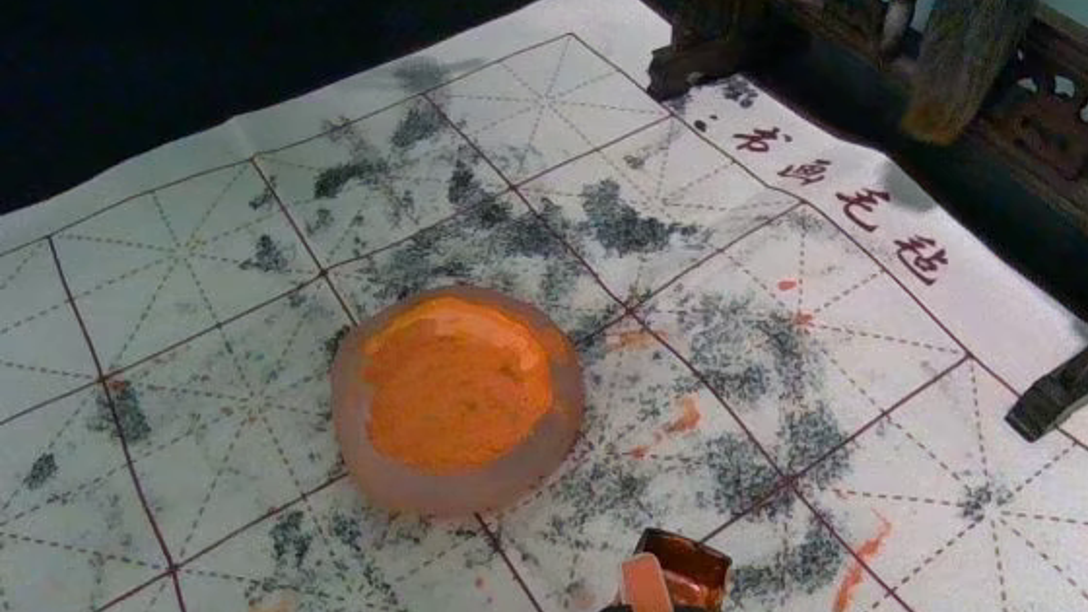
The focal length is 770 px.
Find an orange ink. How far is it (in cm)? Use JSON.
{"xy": [459, 374], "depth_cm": 29.3}
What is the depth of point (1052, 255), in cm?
33.2
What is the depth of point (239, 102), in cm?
41.8
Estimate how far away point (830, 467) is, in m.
0.28
